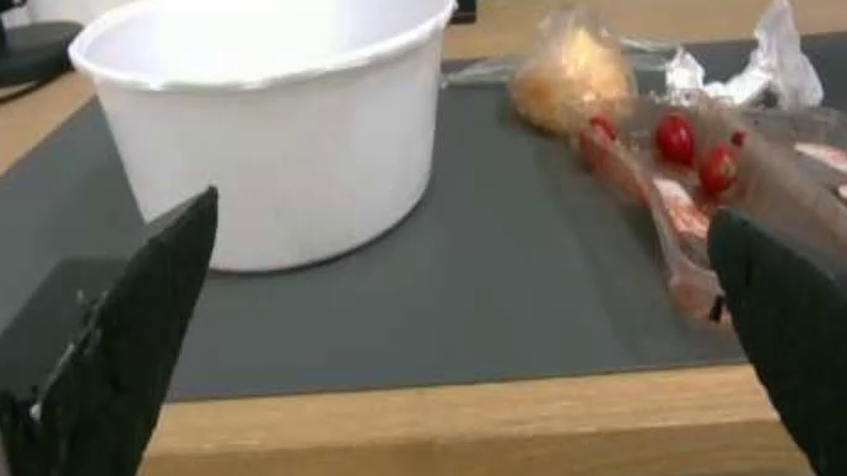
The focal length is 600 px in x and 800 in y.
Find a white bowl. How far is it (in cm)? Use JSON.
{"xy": [281, 87], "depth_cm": 28.7}
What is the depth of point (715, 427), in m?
0.244
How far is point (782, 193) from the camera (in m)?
0.329
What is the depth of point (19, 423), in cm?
7.0
